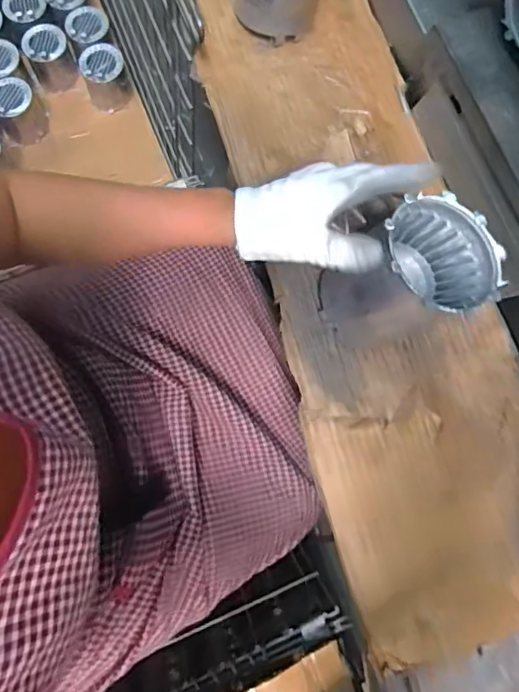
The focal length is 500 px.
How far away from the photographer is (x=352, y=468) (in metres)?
0.470

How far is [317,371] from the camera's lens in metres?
0.473

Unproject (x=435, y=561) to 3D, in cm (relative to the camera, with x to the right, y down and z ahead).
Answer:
(14.0, 16.8, 47.4)

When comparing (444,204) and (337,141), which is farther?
(337,141)

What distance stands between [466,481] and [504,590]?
8.2cm

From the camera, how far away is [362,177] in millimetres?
363

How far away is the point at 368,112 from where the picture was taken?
1.622ft

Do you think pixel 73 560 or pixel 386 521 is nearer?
pixel 73 560

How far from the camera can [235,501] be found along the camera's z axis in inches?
23.47

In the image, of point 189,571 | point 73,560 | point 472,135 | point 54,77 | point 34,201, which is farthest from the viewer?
point 54,77

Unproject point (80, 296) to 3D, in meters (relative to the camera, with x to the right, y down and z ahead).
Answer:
(-0.195, -0.057, 0.526)

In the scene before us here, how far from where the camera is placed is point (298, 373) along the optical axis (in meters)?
0.472

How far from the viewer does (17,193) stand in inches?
14.15

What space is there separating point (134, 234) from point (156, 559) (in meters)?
0.316

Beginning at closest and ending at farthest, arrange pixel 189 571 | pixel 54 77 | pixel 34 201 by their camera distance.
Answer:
pixel 34 201
pixel 189 571
pixel 54 77

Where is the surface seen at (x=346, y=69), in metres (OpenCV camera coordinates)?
(0.094, -0.301, 0.508)

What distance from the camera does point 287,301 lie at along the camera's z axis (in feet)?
1.547

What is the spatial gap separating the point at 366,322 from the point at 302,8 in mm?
319

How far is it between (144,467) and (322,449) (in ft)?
0.582

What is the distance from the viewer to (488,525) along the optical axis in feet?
1.587

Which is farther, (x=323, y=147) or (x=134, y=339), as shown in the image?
(x=134, y=339)

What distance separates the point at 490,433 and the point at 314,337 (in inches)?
6.86

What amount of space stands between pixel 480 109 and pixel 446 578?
39.4 cm
